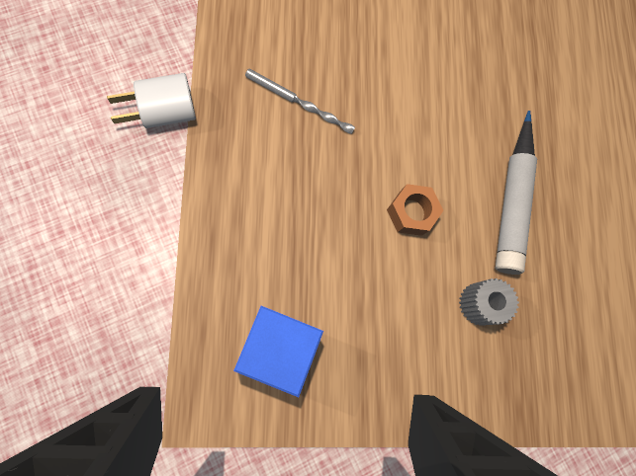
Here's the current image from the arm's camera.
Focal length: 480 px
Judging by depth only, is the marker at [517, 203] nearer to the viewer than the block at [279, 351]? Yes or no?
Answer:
No
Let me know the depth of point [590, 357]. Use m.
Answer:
0.278 meters
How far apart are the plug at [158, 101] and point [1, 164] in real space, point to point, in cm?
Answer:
9.5 centimeters
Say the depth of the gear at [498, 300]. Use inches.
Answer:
10.4 inches
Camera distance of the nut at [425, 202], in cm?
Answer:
27.8 centimeters
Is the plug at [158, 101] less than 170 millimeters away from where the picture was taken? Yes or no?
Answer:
No
